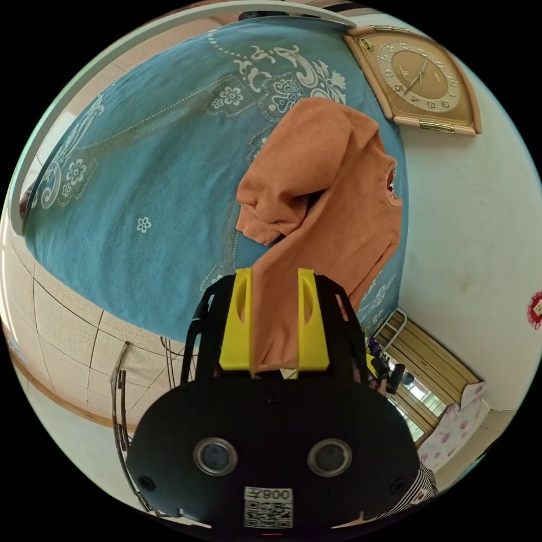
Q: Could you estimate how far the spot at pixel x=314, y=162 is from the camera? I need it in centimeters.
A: 20.0 centimeters
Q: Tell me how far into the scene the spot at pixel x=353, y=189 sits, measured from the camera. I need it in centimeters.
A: 38.6 centimeters
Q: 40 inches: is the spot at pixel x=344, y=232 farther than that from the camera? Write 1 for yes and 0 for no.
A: 0
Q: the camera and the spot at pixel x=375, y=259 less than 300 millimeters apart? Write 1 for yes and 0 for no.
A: 0
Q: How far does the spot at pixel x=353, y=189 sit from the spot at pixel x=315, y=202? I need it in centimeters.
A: 21.1 centimeters
